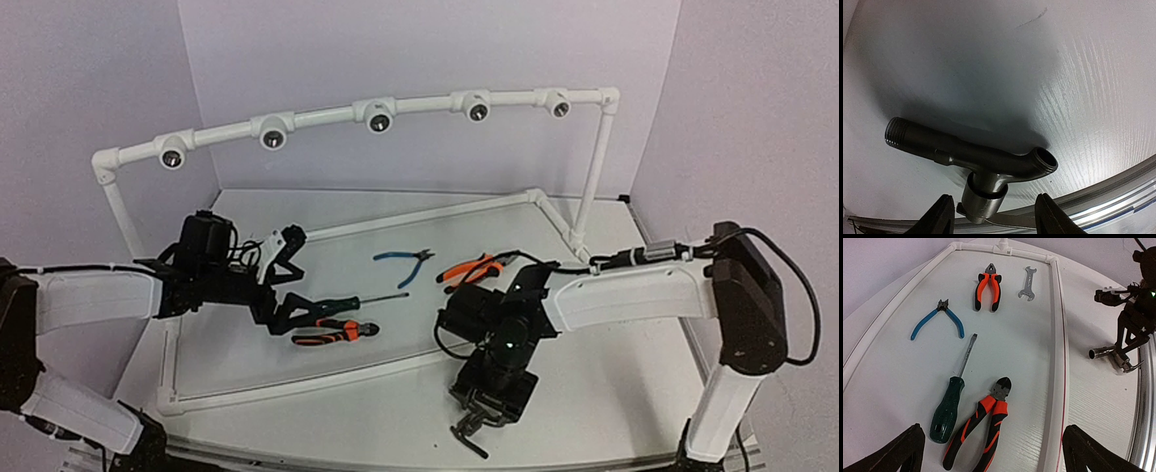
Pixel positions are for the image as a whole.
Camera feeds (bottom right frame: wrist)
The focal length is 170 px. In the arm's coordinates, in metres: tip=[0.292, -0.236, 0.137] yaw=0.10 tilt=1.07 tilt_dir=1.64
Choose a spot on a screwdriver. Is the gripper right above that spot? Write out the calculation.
Screwdriver: at (948, 401)
Going straight down, the gripper lands at: (990, 447)
Offset right in the picture ≈ -0.057 m
Offset up in the picture ≈ 0.060 m
Picture right, in the arm's axes = (cos(yaw), sin(yaw)) = (cos(0.10), sin(0.10)) = (0.995, 0.100)
Picture up, in the arm's axes = (-sin(yaw), cos(yaw)) = (-0.100, 0.995)
Move = offset right * picture right + offset up * picture up = -0.057 * (0.995, 0.100) + 0.060 * (-0.100, 0.995) = (-0.063, 0.054) m
New position = tip + move = (0.292, -0.236) + (-0.063, 0.054) = (0.229, -0.182) m
Length of the move = sqrt((-0.063)^2 + 0.054^2) = 0.083 m
Lined up (within 0.02 m)? 0.083 >= 0.02, so no
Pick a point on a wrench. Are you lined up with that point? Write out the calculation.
Wrench: at (1027, 283)
Going straight down, the gripper lands at: (990, 447)
Offset right in the picture ≈ 0.095 m
Offset up in the picture ≈ 0.387 m
Picture right, in the arm's axes = (cos(yaw), sin(yaw)) = (cos(0.10), sin(0.10)) = (0.995, 0.100)
Picture up, in the arm's axes = (-sin(yaw), cos(yaw)) = (-0.100, 0.995)
Move = offset right * picture right + offset up * picture up = 0.095 * (0.995, 0.100) + 0.387 * (-0.100, 0.995) = (0.056, 0.395) m
New position = tip + move = (0.292, -0.236) + (0.056, 0.395) = (0.348, 0.159) m
Length of the move = sqrt(0.056^2 + 0.395^2) = 0.399 m
Lined up (within 0.02 m)? 0.399 >= 0.02, so no
